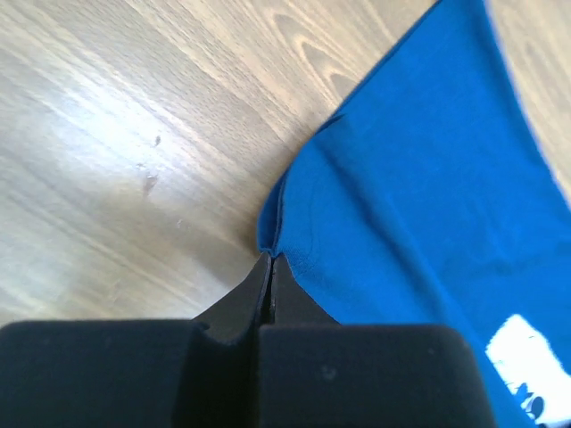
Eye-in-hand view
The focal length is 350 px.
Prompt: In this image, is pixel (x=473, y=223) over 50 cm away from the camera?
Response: nope

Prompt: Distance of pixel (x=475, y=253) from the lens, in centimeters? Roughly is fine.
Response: ~30 cm

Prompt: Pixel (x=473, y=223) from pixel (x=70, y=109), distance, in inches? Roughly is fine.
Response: ~12 in

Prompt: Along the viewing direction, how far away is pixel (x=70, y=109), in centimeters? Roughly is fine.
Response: ~17 cm

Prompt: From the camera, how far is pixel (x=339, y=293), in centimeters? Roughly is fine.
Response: ~25 cm

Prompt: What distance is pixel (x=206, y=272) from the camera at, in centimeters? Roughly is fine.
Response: ~21 cm

